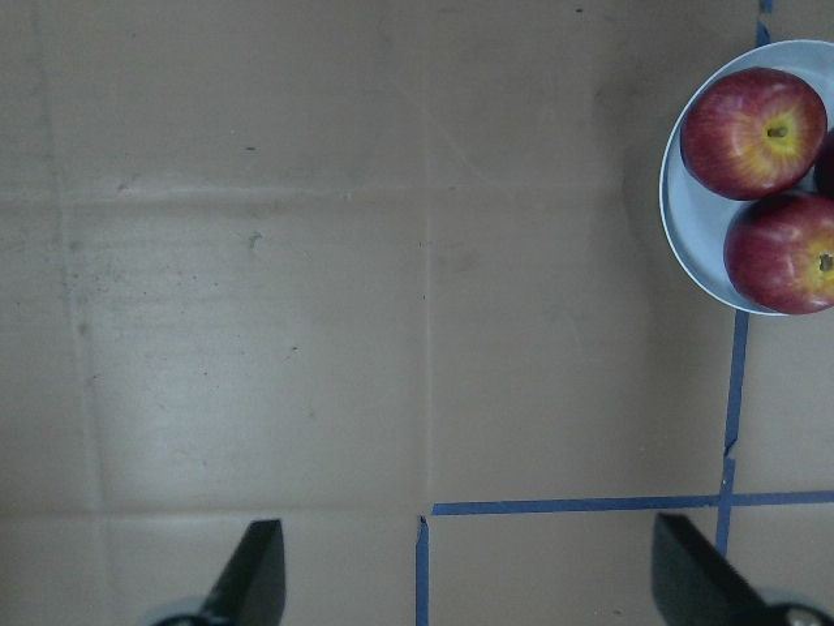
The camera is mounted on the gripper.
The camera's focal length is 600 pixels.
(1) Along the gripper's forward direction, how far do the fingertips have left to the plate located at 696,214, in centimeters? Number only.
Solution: 27.4
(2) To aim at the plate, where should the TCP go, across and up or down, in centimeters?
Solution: right 18.2, up 10.3
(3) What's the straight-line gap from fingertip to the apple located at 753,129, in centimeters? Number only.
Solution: 31.2
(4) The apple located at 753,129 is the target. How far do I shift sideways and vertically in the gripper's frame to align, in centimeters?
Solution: right 18.3, up 14.7
